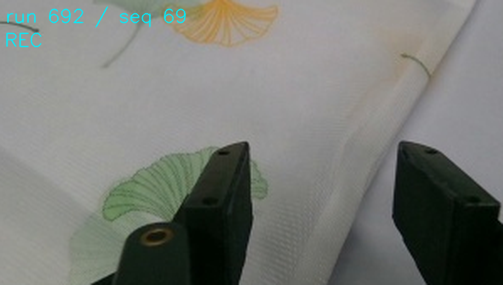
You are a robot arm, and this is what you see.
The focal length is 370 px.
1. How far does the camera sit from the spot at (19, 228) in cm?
13.6 centimeters
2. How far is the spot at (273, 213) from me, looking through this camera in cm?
11.7 centimeters
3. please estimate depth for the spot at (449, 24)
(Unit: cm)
17.3 centimeters
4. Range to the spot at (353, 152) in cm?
12.9 centimeters
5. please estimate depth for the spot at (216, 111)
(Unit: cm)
15.5 centimeters
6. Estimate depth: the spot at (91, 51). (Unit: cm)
17.7 centimeters
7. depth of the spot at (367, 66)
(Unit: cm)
16.0 centimeters
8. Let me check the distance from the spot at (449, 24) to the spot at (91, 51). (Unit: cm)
17.3 centimeters
